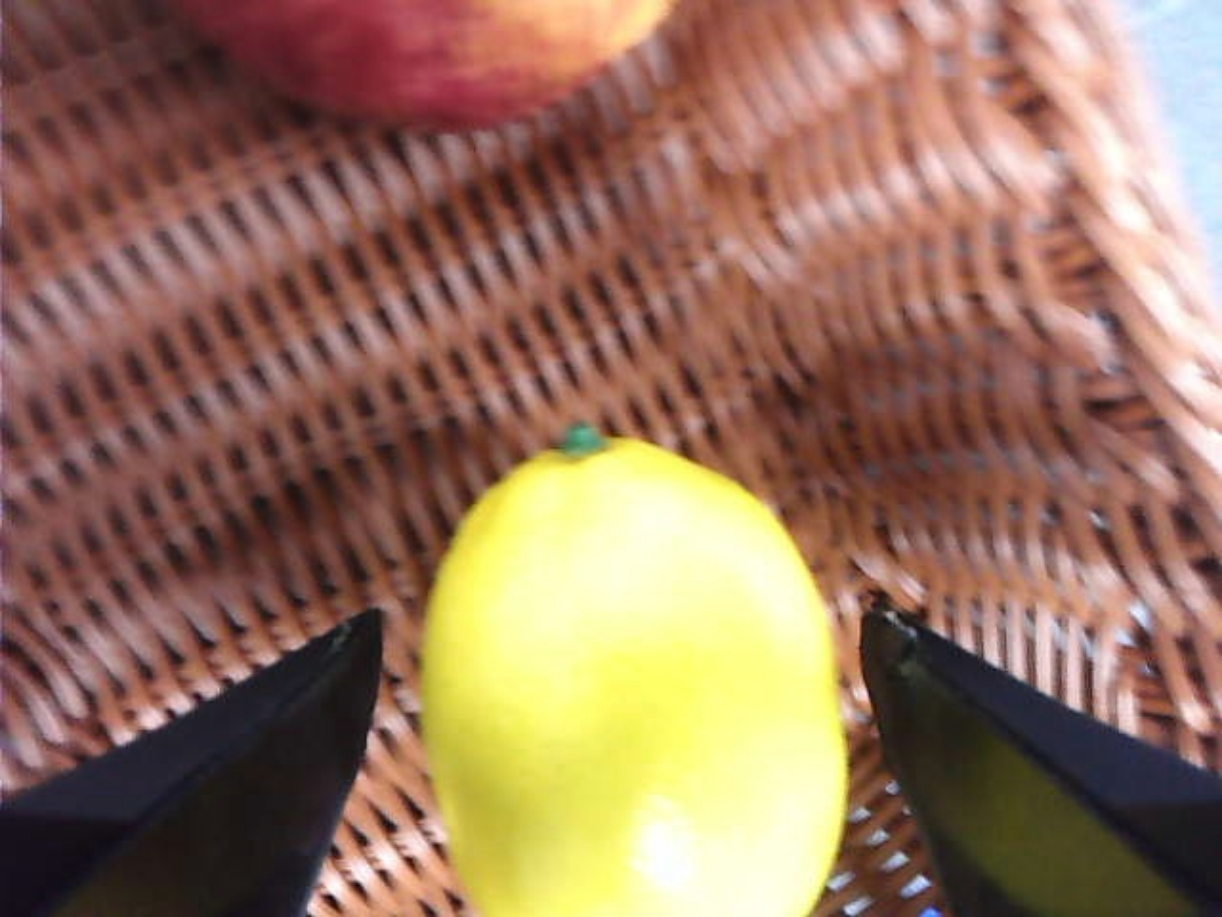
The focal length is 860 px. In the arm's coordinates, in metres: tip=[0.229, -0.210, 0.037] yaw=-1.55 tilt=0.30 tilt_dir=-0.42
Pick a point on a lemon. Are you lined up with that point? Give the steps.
Lemon: pixel (632, 705)
Spot straight below the gripper: (624, 634)
Gap right in the image ≈ -0.003 m
Gap up in the image ≈ 0.000 m
Image right, in the arm's axes = (cos(yaw), sin(yaw)) = (cos(-1.55), sin(-1.55)) = (0.021, -1.000)
Image up, in the arm's axes = (-sin(yaw), cos(yaw)) = (1.000, 0.021)
Move = gap right × image right + gap up × image up = -0.003 × (0.021, -1.000) + 0.000 × (1.000, 0.021) = (0.000, 0.003) m
Goal = tip + move = (0.229, -0.210) + (0.000, 0.003) = (0.229, -0.207) m
Length of the move = √(0.000² + 0.003²) = 0.003 m
Lined up (within 0.02 m)? 0.003 < 0.02, so yes
